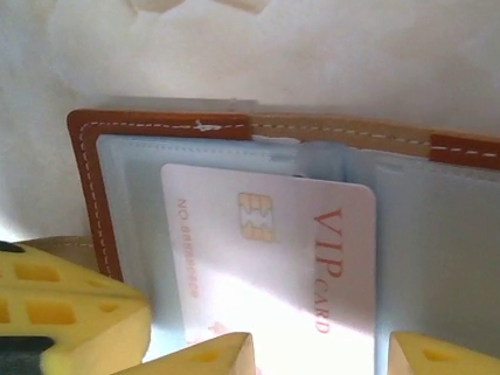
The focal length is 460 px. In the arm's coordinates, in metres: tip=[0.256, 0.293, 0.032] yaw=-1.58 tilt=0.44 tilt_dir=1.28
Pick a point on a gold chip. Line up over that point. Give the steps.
Gold chip: at (256, 216)
Going straight down, the gripper lands at: (342, 323)
Error right in the picture ≈ -0.021 m
Error up in the picture ≈ 0.022 m
Picture right, in the arm's axes = (cos(yaw), sin(yaw)) = (cos(-1.58), sin(-1.58)) = (-0.009, -1.000)
Picture up, in the arm's axes = (-sin(yaw), cos(yaw)) = (1.000, -0.009)
Move = error right × picture right + error up × picture up = -0.021 × (-0.009, -1.000) + 0.022 × (1.000, -0.009) = (0.022, 0.021) m
New position = tip + move = (0.256, 0.293) + (0.022, 0.021) = (0.278, 0.314) m
Distance to move = √(0.022² + 0.021²) = 0.030 m
Lined up to begin with (within 0.02 m)? 0.030 ≥ 0.02, so no
